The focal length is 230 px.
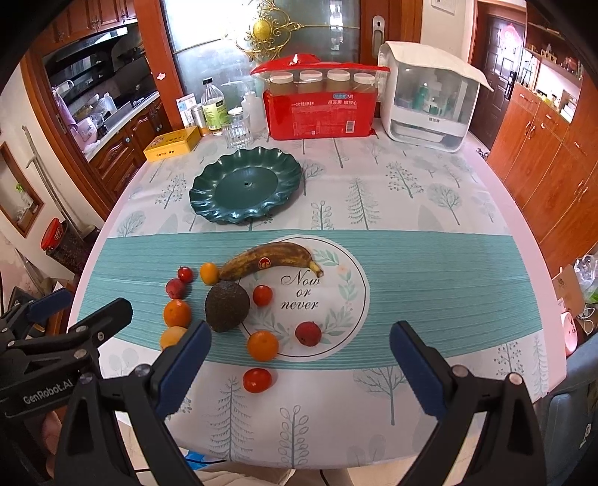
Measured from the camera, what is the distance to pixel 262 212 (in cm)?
39.4

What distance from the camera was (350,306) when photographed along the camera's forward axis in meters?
0.32

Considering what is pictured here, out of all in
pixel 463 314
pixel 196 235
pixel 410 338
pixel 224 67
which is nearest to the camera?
pixel 410 338

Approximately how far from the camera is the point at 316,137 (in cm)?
56.2

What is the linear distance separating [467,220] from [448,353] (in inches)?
11.37

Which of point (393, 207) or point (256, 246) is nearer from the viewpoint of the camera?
point (256, 246)

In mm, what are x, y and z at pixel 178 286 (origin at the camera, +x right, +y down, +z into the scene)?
(-190, 46, 319)

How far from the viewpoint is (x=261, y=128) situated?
613 millimetres

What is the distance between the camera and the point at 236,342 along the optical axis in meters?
0.30

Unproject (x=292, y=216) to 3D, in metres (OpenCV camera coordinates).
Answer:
(-0.014, -0.075, 0.414)

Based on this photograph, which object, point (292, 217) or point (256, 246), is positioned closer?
point (256, 246)

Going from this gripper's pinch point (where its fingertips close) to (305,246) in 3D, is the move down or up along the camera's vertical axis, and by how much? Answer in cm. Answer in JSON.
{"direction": "up", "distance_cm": 5.4}

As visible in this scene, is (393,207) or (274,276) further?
(393,207)

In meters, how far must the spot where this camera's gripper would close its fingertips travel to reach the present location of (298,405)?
0.19

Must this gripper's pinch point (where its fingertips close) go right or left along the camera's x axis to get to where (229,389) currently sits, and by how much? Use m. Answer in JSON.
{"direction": "left", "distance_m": 0.097}

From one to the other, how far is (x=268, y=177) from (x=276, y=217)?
0.12 metres

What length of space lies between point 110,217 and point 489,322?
2.968 ft

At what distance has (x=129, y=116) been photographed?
1.08 meters

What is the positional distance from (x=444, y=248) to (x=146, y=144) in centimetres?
201.9

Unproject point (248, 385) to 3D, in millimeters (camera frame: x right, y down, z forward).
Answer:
(-63, 158, 245)

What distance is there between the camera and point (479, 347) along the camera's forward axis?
25.7 centimetres

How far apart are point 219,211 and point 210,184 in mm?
104

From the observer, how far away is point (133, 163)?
1255 millimetres

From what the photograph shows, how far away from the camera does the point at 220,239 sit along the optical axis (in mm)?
397

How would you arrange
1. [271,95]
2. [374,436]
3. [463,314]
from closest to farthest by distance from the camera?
[374,436]
[463,314]
[271,95]

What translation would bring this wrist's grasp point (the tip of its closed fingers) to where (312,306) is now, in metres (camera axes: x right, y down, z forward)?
(0.017, 0.034, 0.192)

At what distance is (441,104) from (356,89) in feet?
0.79
